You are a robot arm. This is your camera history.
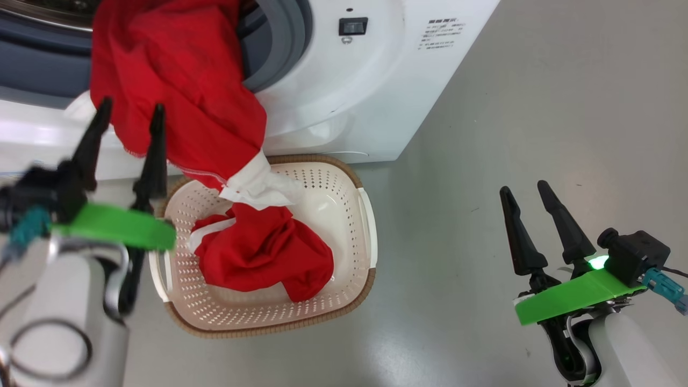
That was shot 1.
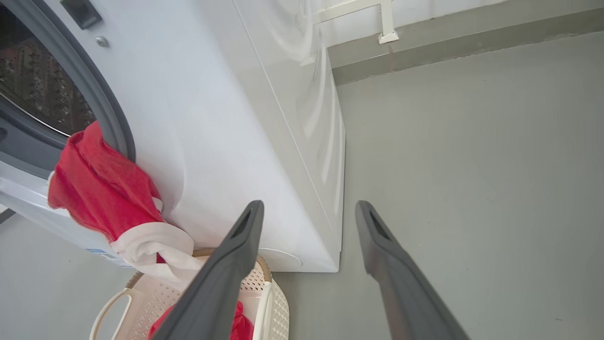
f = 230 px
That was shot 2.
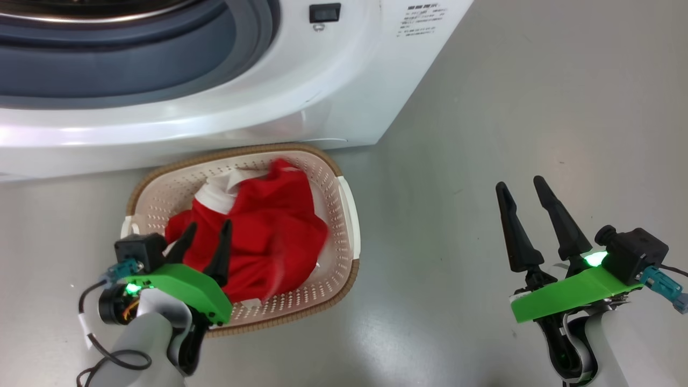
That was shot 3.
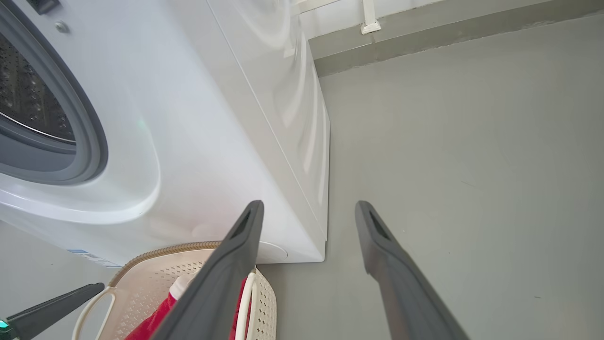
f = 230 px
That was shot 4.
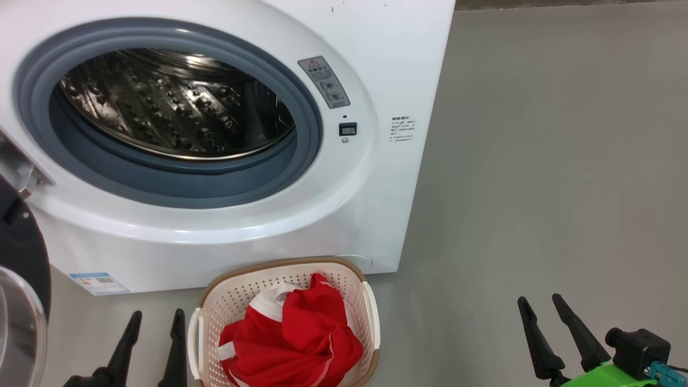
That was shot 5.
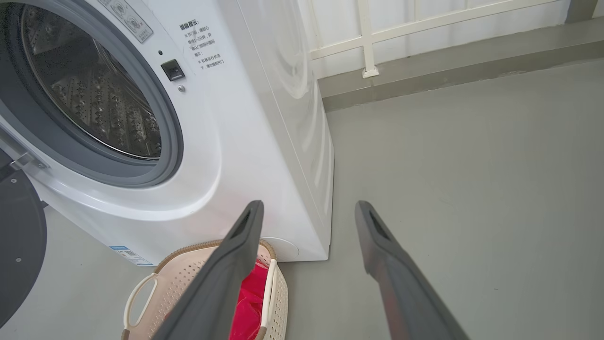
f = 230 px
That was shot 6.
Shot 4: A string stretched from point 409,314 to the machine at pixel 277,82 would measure two hundred ninety-nine millimetres.
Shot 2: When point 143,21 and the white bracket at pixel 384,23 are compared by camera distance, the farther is the white bracket at pixel 384,23.
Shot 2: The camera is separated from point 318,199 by three hundred forty-three millimetres.
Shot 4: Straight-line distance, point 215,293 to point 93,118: two hundred seventy-five millimetres.
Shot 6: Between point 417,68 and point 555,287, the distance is nine hundred twenty-three millimetres.
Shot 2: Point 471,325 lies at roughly three hundred twenty-five millimetres from the camera.
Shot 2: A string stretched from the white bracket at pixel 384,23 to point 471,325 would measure nine hundred forty-seven millimetres.
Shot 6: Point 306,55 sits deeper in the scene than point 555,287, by one hundred ninety-eight millimetres.
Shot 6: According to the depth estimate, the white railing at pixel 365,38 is nine hundred seventy-four millimetres from the camera.
